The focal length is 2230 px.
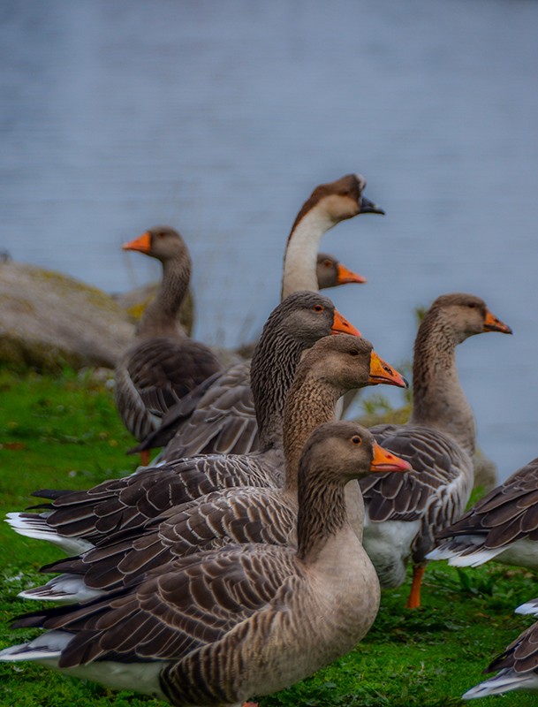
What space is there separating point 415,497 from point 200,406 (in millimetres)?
2187

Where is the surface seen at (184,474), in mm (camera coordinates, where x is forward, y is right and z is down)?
(11031, -419, 596)

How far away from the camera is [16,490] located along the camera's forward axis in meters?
16.6

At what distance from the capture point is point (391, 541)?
41.8ft

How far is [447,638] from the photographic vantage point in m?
12.6

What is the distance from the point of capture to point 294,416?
36.0 ft

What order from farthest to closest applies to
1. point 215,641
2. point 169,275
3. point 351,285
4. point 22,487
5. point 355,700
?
point 351,285 → point 169,275 → point 22,487 → point 355,700 → point 215,641

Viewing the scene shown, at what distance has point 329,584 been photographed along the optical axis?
8.75 meters

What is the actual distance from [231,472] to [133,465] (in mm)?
7629

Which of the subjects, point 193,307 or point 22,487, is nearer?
point 22,487

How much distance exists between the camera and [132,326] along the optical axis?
26500mm

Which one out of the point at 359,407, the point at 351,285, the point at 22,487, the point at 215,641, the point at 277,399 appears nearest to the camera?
the point at 215,641

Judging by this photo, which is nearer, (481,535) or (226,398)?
(481,535)

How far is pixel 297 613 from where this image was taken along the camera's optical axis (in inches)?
337

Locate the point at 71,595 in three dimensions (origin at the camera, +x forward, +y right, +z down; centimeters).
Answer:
(937, -83, 101)

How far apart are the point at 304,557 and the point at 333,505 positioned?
247 mm

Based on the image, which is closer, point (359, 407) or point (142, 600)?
point (142, 600)

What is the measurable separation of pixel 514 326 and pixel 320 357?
24.7m

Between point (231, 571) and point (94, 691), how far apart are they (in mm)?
1871

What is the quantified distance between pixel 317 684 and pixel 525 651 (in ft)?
8.03

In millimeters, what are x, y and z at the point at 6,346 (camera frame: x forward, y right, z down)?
(23453, -2755, -70)

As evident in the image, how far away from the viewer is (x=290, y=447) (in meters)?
10.9

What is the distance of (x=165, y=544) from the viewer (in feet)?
30.7
